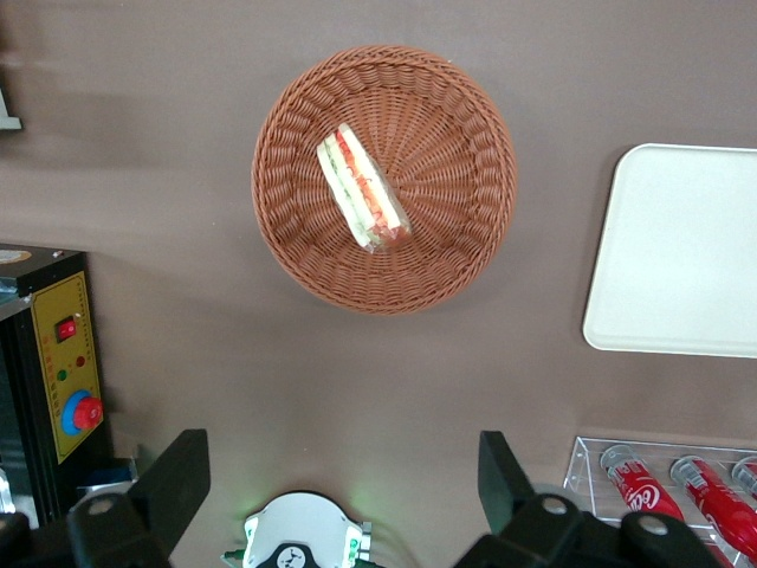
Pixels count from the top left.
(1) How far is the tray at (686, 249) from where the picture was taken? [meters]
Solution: It's roughly 0.573 m from the lens.
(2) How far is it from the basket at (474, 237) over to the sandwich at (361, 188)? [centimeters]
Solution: My estimate is 15.6 cm.
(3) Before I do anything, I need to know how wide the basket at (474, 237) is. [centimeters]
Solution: 29.0 cm
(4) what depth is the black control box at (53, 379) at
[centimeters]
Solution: Close to 54.6 cm.
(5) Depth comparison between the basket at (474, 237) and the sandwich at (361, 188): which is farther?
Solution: The basket lies farther out.
